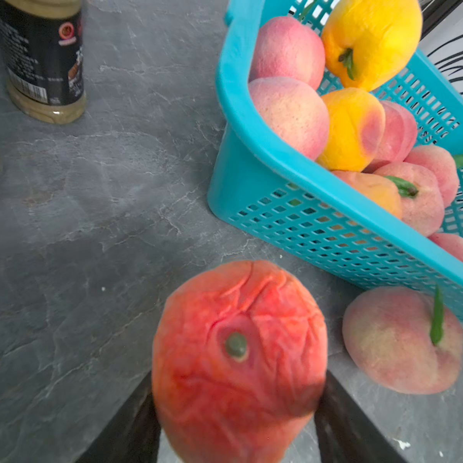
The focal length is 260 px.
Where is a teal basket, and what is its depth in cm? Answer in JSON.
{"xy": [274, 193], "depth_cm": 14.0}
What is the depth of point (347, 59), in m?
0.233
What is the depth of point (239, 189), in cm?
14.9
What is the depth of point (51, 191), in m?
0.151
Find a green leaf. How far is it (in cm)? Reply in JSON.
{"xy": [438, 311], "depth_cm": 17.6}
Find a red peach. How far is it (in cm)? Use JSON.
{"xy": [387, 322], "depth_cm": 18.0}
